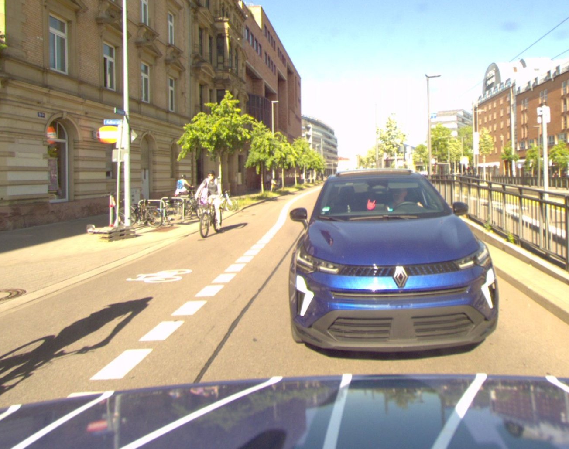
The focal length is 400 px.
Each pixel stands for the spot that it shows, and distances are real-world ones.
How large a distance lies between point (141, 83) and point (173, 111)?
396 cm

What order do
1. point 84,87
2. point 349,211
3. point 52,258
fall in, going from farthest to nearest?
1. point 84,87
2. point 52,258
3. point 349,211

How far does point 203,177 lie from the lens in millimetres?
28433

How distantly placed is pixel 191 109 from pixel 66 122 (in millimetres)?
11300

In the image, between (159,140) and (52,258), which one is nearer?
(52,258)

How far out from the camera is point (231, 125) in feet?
71.2

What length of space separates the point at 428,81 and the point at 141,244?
34.7 ft

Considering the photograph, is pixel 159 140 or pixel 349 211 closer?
pixel 349 211

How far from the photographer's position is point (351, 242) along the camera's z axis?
3.63 metres

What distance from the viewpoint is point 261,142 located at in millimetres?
29987

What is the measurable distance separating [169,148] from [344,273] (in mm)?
21890

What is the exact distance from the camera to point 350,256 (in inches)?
128

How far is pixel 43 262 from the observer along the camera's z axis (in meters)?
9.50

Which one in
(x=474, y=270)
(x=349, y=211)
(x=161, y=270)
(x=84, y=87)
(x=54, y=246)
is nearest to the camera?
(x=474, y=270)

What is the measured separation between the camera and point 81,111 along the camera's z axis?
16259mm

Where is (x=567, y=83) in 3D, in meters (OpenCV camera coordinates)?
(44.56, -21.88, 54.02)

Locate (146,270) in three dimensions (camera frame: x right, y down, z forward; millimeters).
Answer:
(-2523, 819, 8298)

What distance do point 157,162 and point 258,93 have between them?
27.0 m

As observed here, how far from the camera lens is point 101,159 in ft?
57.8

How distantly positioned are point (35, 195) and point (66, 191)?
1.92 m

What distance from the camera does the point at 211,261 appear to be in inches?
341

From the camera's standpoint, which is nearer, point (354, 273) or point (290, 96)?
point (354, 273)

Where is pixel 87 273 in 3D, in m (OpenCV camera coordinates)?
(-3.49, 0.84, 8.18)
